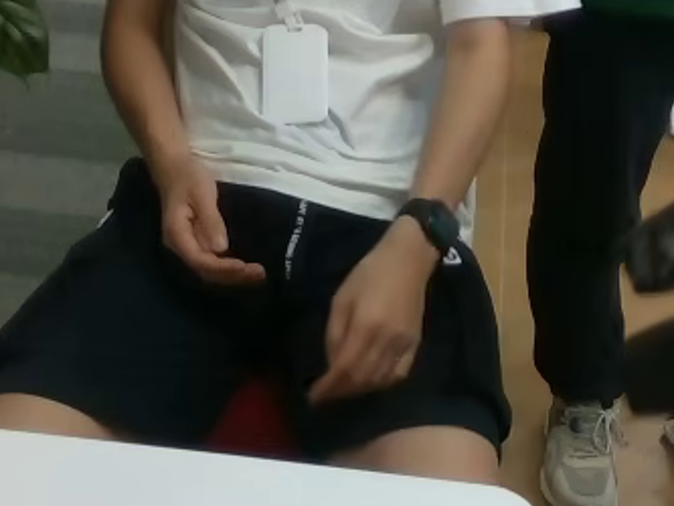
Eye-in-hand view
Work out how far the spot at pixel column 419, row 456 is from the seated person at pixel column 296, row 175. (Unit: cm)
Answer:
29.7cm
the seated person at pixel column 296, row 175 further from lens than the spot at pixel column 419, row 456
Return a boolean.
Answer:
true
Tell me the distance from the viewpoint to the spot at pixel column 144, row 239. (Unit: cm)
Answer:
102.8cm
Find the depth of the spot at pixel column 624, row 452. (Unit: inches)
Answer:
66.5in
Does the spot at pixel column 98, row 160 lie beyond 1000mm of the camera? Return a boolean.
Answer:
true
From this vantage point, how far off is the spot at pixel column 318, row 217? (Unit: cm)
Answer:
103.7cm
